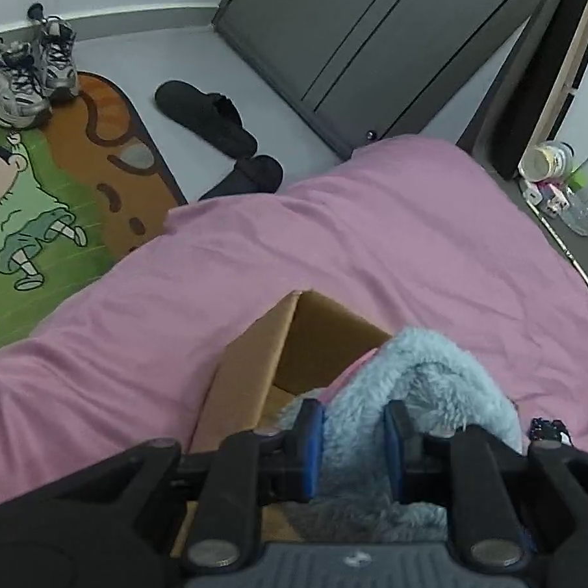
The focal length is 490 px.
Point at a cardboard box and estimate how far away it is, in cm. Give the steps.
Position in the image: (308, 340)
Edges: (196, 424), (347, 309)
Span in the image = √((347 − 196)² + (424 − 309)²) = 190 px
Physical span ≈ 10.1 cm
Depth = focal length × physical span / span in the image = 490 × 10.1 / 190 = 26.0 cm
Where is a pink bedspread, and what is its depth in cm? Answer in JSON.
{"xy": [405, 234], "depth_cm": 46.6}
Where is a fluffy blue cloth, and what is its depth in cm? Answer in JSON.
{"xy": [420, 369], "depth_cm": 16.2}
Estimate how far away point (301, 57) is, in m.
1.278
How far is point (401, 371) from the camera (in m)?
0.159
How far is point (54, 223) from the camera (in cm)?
73.8
